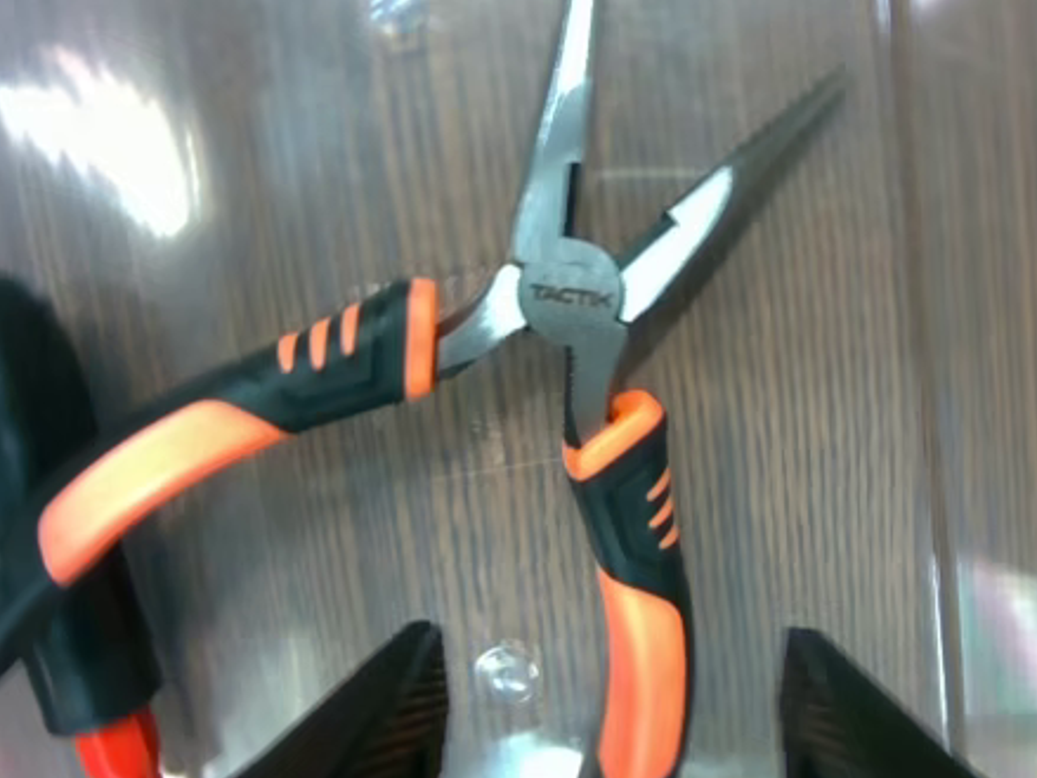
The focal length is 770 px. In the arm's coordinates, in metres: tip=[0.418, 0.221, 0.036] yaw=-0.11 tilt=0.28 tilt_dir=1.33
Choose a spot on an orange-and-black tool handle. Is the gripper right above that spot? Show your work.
Orange-and-black tool handle: at (348, 367)
Where the gripper would land: (605, 579)
Offset right in the image: about -0.036 m
Offset up in the image: about 0.034 m
Image right, in the arm's axes = (cos(yaw), sin(yaw)) = (cos(-0.11), sin(-0.11)) = (0.994, -0.110)
Image up, in the arm's axes = (-sin(yaw), cos(yaw)) = (0.110, 0.994)
Move = offset right * image right + offset up * image up = -0.036 * (0.994, -0.110) + 0.034 * (0.110, 0.994) = (-0.032, 0.038) m
New position = tip + move = (0.418, 0.221) + (-0.032, 0.038) = (0.386, 0.259) m
Length of the move = sqrt((-0.032)^2 + 0.038^2) = 0.050 m
Lined up (within 0.02 m)? 0.050 >= 0.02, so no
